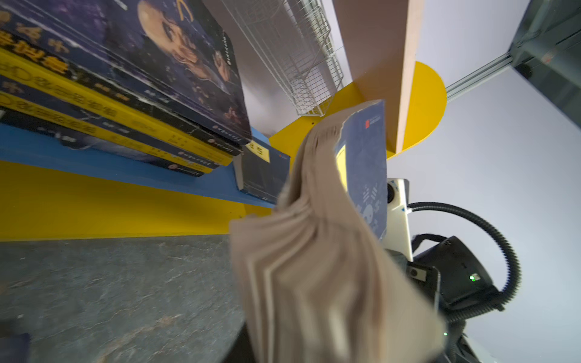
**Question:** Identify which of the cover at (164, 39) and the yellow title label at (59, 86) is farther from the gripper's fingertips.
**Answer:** The cover

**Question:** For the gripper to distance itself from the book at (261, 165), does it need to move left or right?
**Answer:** Right

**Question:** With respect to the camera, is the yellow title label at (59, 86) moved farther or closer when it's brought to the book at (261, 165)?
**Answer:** Farther

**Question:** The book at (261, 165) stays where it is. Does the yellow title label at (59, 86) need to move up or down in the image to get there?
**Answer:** Down

